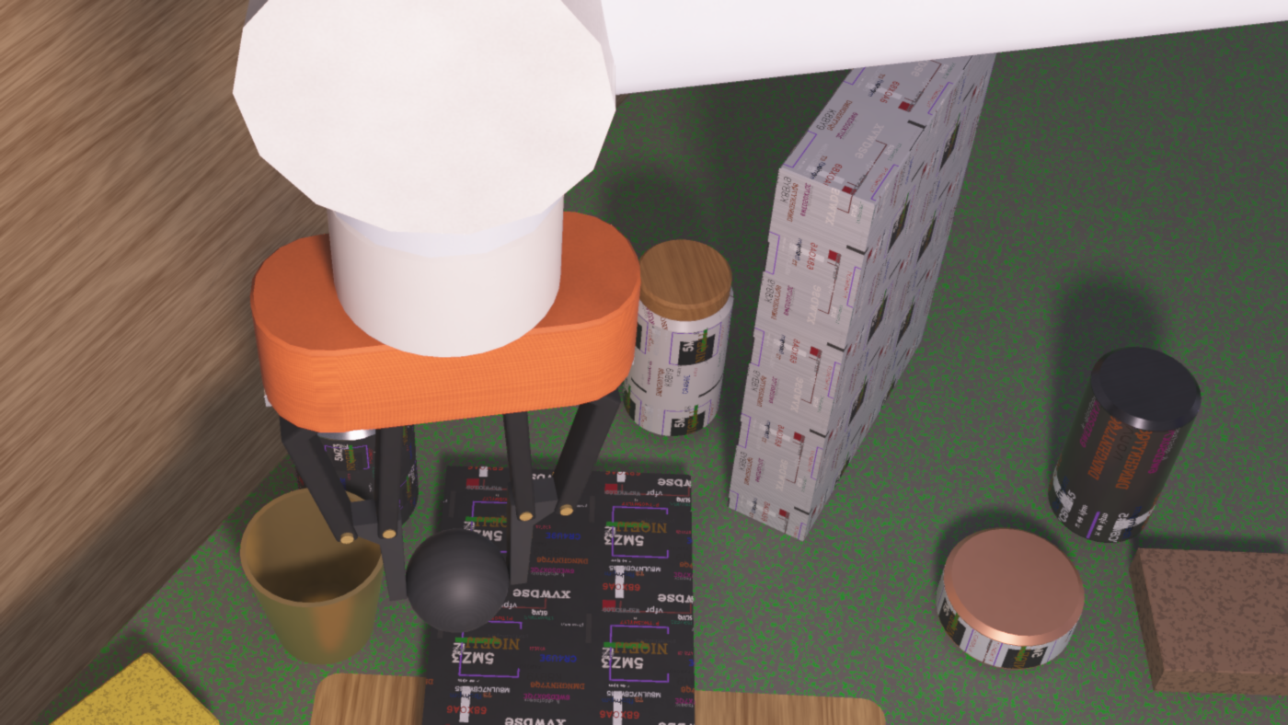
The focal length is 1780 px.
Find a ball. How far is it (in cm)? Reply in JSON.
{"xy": [456, 581], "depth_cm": 66.7}
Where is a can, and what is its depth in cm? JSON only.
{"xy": [1009, 598], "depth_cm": 106.2}
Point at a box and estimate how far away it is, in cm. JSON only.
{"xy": [850, 276], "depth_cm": 94.3}
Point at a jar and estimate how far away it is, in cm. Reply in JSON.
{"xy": [679, 338], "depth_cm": 109.3}
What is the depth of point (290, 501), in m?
1.029
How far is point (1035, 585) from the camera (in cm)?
106.9
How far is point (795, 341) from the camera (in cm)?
100.0
